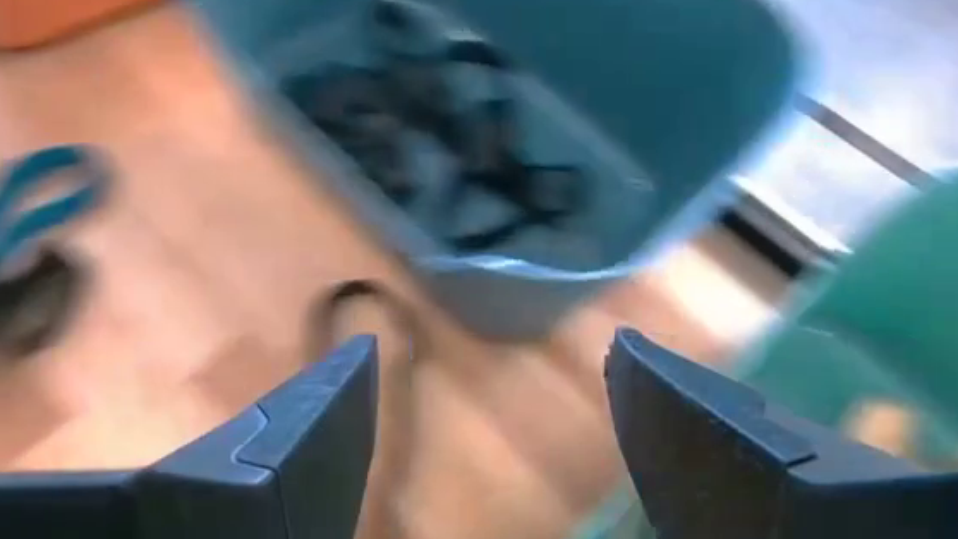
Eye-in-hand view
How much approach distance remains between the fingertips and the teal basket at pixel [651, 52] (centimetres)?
Looking down the gripper's axis, the fingertips are behind the teal basket at pixel [651, 52] by 22.2 cm.
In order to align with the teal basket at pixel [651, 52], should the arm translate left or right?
The side of the gripper that the teal basket at pixel [651, 52] is on is the right.
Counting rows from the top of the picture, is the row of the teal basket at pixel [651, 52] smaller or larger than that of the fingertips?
The row number is smaller for the teal basket at pixel [651, 52].
